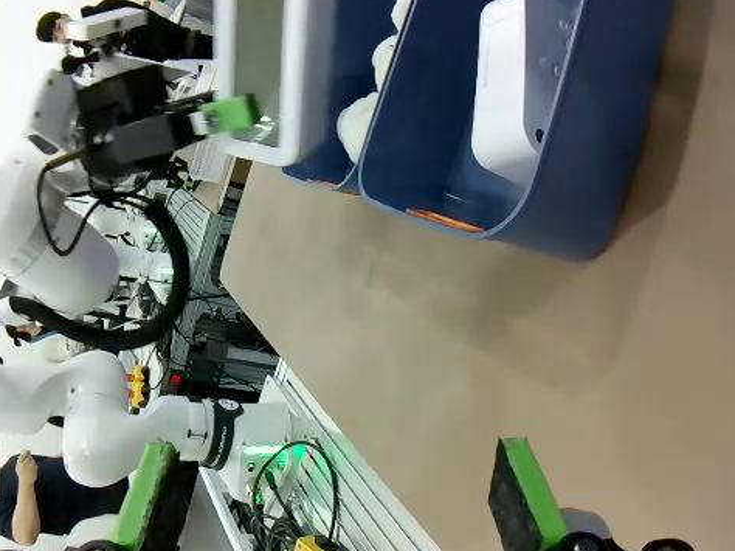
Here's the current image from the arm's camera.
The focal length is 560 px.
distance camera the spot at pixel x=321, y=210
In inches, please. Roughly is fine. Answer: approx. 29 in
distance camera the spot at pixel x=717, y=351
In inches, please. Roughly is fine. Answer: approx. 10 in
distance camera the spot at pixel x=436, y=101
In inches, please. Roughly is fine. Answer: approx. 18 in
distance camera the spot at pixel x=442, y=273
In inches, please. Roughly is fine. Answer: approx. 19 in
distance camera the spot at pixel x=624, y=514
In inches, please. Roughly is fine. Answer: approx. 11 in
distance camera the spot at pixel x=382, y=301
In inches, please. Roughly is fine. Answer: approx. 22 in
